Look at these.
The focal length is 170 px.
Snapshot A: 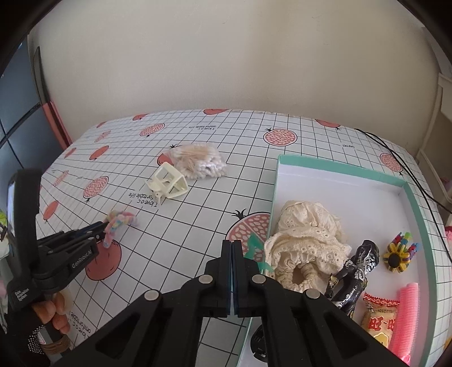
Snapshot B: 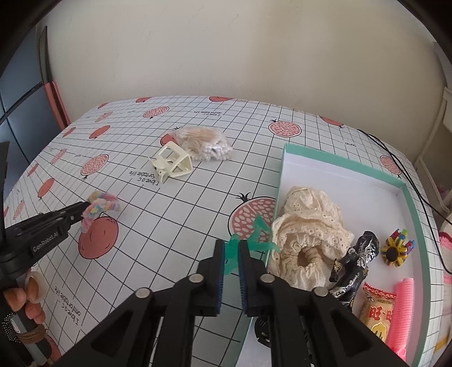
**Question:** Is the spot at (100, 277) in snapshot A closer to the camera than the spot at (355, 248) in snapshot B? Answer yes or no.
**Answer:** no

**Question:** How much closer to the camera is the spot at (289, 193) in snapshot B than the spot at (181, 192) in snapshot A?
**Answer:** 0.064 metres

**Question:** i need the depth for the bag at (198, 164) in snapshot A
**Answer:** approximately 0.230 metres

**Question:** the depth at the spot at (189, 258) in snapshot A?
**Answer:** approximately 0.173 metres

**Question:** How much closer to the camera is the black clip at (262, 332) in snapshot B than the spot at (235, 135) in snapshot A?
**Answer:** 0.231 metres

